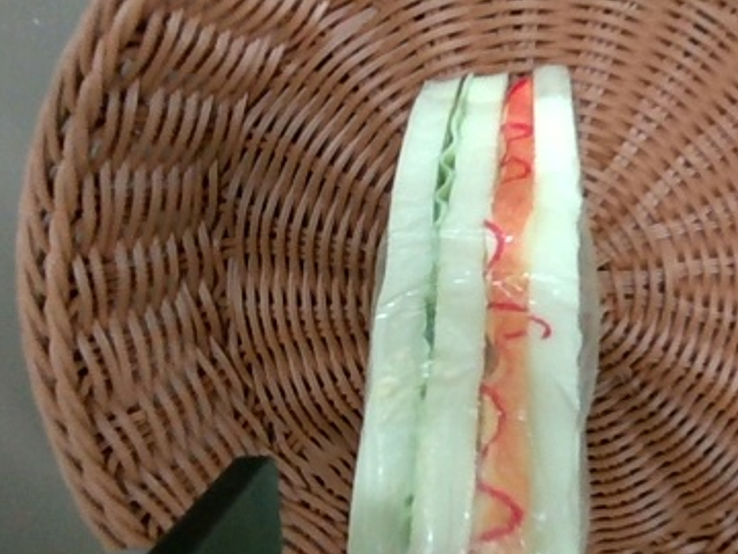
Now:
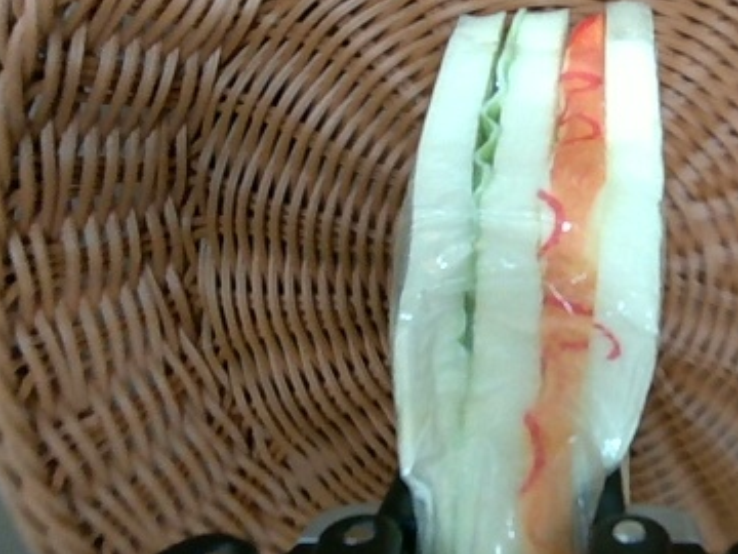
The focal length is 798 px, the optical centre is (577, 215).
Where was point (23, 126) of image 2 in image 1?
[87, 164]
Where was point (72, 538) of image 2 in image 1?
[125, 515]
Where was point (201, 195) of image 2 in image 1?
[230, 220]
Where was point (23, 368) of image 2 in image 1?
[83, 369]
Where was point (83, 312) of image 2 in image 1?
[131, 322]
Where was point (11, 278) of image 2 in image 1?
[74, 292]
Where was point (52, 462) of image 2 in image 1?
[107, 450]
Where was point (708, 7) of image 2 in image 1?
[666, 57]
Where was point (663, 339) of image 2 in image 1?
[627, 340]
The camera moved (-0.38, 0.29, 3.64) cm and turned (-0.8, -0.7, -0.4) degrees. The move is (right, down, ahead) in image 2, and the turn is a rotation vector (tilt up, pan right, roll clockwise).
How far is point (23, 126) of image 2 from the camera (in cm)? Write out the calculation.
Match in image 1: (87, 164)
Lens distortion: small
Without the rotation = (87, 164) rotated by (0.8, 0.7, 0.4) degrees = (100, 150)
Disparity in x = 100 − 23 = 77 px
Pixels from centre = 100 − 577 = -477 px
Depth = (focal length × move right − pixels from centre × move ahead) / disparity = (798 × (-0.38) − (-477) × 3.64) / 77 = (-303.24 − (-1736.28)) / 77 = 1433.04 / 77 = 18.6 cm
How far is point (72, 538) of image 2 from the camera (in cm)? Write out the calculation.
Match in image 1: (125, 515)
Lens distortion: small
Without the rotation = (125, 515) rotated by (0.8, 0.7, 0.4) degrees = (138, 497)
Disparity in x = 138 − 72 = 66 px
Pixels from centre = 138 − 577 = -439 px
Depth = (focal length × move right − pixels from centre × move ahead) / disparity = (798 × (-0.38) − (-439) × 3.64) / 66 = (-303.24 − (-1597.96)) / 66 = 1294.72 / 66 = 19.6 cm
